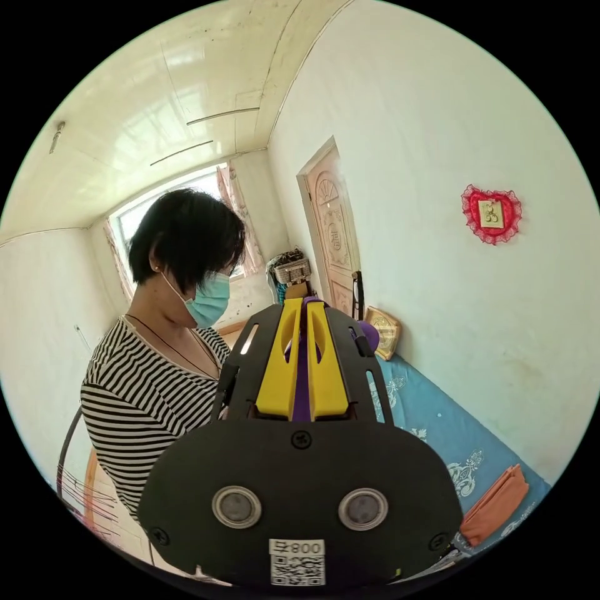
From the camera's viewpoint, the farther of point x=445, y=292 and point x=274, y=198 is point x=274, y=198.
From the camera's viewpoint, the farther of point x=396, y=225 and point x=285, y=230 is point x=285, y=230.
From the camera's viewpoint, the farther of point x=307, y=262 and point x=236, y=306 is point x=236, y=306.
Point x=264, y=229 is at a depth of 2.39 m.
In the real scene, point x=236, y=306 and point x=285, y=230 are separated by 1.38 m, point to point.
